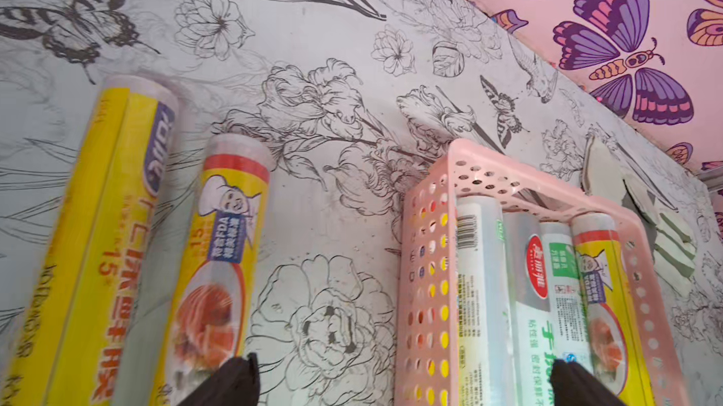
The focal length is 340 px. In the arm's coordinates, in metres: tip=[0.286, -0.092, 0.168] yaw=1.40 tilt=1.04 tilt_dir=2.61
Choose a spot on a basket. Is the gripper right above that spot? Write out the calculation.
Basket: pixel (471, 169)
Spot straight below the gripper: (277, 373)
Offset right in the image ≈ 0.114 m
Offset up in the image ≈ 0.138 m
Image right, in the arm's axes = (cos(yaw), sin(yaw)) = (cos(1.40), sin(1.40)) = (0.170, 0.985)
Image up, in the arm's axes = (-sin(yaw), cos(yaw)) = (-0.985, 0.170)
Move = offset right · image right + offset up · image up = 0.114 · (0.170, 0.985) + 0.138 · (-0.985, 0.170) = (-0.117, 0.136) m
Target = tip + move = (0.286, -0.092) + (-0.117, 0.136) = (0.169, 0.044) m
Length of the move = √((-0.117)² + 0.136²) = 0.179 m
Lined up (within 0.02 m)? 0.179 ≥ 0.02, so no
